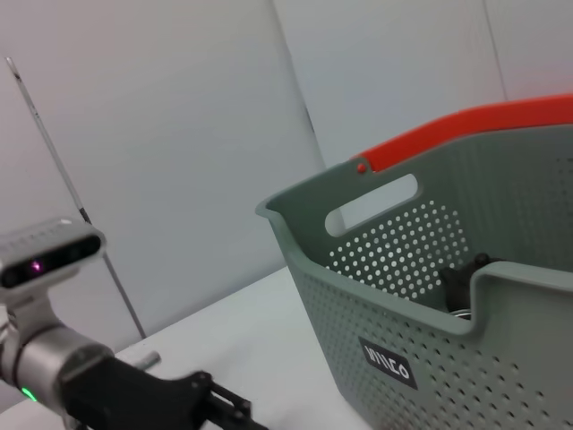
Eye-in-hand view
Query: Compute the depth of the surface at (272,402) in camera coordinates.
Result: ~54.7 centimetres
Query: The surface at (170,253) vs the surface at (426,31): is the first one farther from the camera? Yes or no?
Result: Yes
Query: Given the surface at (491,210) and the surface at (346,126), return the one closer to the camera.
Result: The surface at (491,210)
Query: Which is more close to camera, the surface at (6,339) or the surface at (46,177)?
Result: The surface at (6,339)
